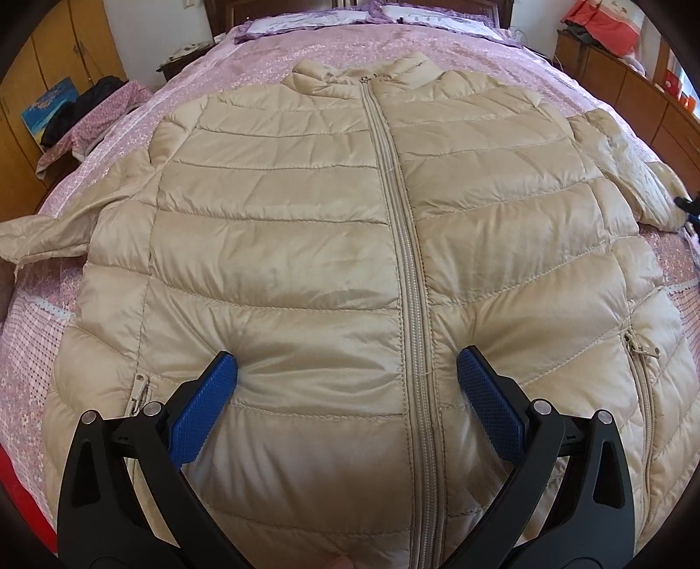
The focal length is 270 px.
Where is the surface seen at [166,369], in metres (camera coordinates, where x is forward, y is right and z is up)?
(0.085, -0.074, -0.036)

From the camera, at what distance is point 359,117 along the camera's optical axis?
0.612 ft

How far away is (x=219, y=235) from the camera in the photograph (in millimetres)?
122

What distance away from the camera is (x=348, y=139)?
0.553 ft

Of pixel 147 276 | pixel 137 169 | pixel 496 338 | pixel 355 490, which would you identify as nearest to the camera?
pixel 355 490

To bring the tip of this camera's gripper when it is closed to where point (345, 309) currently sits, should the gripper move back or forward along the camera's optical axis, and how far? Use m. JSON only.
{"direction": "back", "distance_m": 0.034}

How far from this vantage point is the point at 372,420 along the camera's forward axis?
7.2cm

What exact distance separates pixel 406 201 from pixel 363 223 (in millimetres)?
27

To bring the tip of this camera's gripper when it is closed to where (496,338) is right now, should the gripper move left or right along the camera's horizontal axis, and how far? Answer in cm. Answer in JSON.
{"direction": "right", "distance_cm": 5.4}

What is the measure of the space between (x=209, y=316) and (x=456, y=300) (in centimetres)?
9.7

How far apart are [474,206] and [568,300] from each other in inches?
2.57

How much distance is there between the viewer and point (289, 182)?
14.4 centimetres

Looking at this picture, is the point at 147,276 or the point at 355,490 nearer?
the point at 355,490

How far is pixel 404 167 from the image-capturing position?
14.5 cm

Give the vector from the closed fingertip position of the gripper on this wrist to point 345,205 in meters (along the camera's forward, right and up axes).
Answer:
(0.001, 0.000, 0.073)

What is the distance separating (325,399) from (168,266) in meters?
0.102

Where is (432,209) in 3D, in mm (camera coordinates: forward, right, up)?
(123, 42, 35)

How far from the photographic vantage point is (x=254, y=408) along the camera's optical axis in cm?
7.7

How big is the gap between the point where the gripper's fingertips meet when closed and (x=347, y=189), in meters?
0.084

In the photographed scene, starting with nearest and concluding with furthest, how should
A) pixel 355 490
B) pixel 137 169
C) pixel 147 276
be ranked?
pixel 355 490 < pixel 147 276 < pixel 137 169

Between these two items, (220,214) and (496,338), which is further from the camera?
(220,214)

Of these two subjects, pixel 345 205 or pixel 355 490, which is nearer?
pixel 355 490

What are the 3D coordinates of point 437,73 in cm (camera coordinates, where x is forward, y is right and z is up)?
(20.9, 9.7, 22.1)

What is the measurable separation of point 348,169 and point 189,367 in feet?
0.437

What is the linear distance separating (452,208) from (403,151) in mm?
60

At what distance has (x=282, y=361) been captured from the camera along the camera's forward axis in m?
0.085

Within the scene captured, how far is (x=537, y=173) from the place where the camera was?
12.6cm
